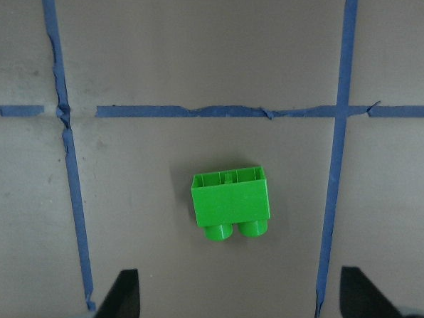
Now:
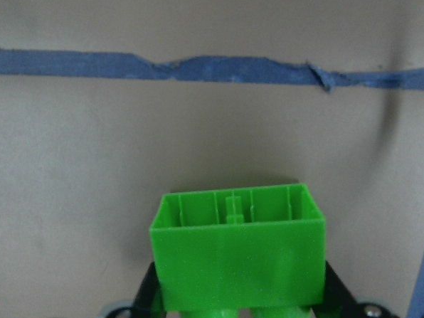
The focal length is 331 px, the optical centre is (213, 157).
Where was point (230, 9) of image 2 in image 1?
[223, 85]
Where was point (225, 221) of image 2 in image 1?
[224, 183]
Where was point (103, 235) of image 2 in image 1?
[163, 195]
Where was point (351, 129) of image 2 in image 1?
[283, 136]
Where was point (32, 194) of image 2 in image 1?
[127, 175]
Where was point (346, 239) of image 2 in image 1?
[285, 190]
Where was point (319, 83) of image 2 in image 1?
[266, 116]
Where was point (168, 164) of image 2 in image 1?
[196, 157]
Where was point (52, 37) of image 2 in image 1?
[141, 99]
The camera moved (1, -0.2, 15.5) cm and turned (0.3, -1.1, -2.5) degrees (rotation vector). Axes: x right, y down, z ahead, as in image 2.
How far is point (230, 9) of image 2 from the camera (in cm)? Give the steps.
In image 1: (223, 85)
Lens distortion: small
Corrected for the turn = (223, 85) rotated by (-0.3, 1.1, 2.5) degrees = (232, 87)
Shift in y = 87 − 9 = 78 px
Pixels from centre = 87 − 157 = -70 px
Depth = (focal length × move down − pixels from centre × move ahead) / shift = (331 × (-0.2) − (-70) × 15.5) / 78 = (-66.2 − (-1085)) / 78 = 1018.8 / 78 = 13.1 cm
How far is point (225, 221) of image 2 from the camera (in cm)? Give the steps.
In image 1: (224, 183)
Lens distortion: small
Corrected for the turn = (224, 183) rotated by (-0.3, 1.1, 2.5) degrees = (229, 185)
Shift in y = 185 − 221 = -36 px
Pixels from centre = 185 − 157 = 28 px
Depth = (focal length × move down − pixels from centre × move ahead) / shift = (331 × (-0.2) − 28 × 15.5) / (-36) = (-66.2 − 434) / (-36) = -500.2 / (-36) = 13.9 cm
